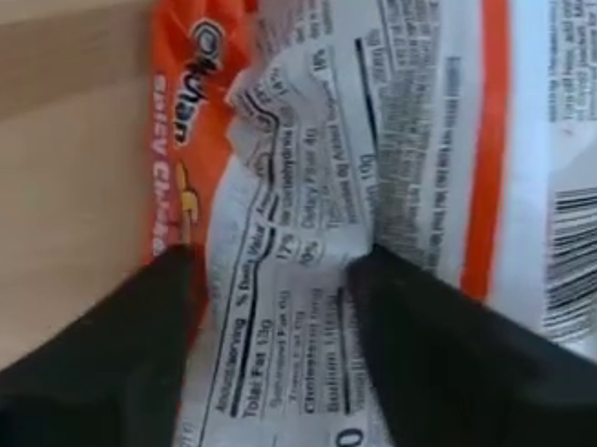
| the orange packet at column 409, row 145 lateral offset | Right by 2 centimeters. |
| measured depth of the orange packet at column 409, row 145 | 9 centimeters. |
